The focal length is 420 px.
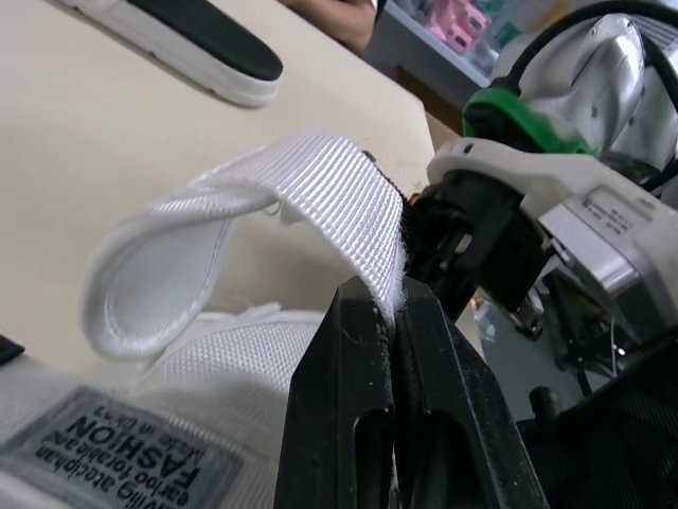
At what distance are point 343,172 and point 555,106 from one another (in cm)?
12.7

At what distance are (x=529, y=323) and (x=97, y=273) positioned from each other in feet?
0.555

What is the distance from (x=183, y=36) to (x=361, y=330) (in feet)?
0.905

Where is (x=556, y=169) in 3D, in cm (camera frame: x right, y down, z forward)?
(7.3, -2.9, 14.1)

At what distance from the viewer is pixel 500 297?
0.161 m

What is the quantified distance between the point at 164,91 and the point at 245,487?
253 mm

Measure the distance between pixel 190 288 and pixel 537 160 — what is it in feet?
0.406

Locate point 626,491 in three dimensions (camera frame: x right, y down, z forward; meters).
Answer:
(0.363, 0.300, 0.524)

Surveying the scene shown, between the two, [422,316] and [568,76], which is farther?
[568,76]

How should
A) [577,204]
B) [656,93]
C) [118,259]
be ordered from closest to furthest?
[118,259] → [577,204] → [656,93]

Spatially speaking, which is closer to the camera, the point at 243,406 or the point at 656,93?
the point at 243,406

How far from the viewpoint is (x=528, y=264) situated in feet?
0.532

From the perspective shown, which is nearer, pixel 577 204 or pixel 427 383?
pixel 427 383

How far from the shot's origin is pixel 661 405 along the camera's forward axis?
505mm

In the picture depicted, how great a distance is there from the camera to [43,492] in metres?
0.066

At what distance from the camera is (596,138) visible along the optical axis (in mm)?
163

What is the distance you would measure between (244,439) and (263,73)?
266 millimetres

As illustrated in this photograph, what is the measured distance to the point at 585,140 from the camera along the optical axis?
16.0 cm

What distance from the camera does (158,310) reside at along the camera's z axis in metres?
0.098

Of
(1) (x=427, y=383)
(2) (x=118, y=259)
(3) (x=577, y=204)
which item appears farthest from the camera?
(3) (x=577, y=204)

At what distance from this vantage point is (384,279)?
7.3cm

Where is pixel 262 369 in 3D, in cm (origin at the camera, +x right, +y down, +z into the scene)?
(-2.1, 3.0, 11.0)

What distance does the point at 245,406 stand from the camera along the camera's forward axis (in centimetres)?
10.0
